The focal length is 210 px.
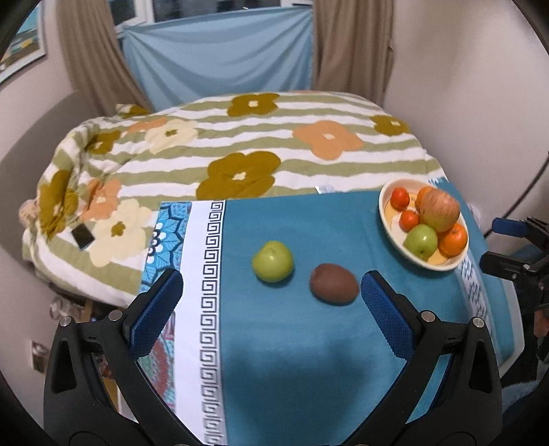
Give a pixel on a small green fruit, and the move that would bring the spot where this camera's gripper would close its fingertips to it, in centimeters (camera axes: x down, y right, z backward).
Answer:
[273, 261], offset (2.7, 0.1, -11.6)

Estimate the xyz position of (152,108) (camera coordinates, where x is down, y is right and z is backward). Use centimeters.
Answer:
(-75.4, -89.3, -125.7)

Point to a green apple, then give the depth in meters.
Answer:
(421, 241), 0.244 meters

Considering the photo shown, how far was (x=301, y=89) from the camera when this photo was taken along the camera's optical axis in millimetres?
1379

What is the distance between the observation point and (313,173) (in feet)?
2.265

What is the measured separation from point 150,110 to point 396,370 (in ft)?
5.841

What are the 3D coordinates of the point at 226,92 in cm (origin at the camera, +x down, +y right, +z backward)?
(-83.9, -32.6, -131.1)

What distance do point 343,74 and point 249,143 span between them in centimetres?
94.4

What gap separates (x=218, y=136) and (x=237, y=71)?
720mm

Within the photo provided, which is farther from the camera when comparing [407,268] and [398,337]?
[407,268]

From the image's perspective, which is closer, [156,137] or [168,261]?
[168,261]

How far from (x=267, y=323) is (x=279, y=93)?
3.726 feet

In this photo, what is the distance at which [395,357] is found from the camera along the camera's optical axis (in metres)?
0.191

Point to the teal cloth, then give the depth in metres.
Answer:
[309,343], 0.219 metres

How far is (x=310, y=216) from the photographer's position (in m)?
0.344

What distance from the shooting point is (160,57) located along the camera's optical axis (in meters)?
0.998

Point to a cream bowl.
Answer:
(389, 220)

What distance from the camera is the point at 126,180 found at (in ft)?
2.324

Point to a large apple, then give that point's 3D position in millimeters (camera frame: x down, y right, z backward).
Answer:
(440, 210), at (0, 242, -235)

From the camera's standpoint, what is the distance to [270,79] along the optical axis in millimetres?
1290

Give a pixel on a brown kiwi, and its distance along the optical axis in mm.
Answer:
(335, 284), 235 mm

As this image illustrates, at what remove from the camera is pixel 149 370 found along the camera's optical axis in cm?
18.2

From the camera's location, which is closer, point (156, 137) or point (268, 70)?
point (156, 137)
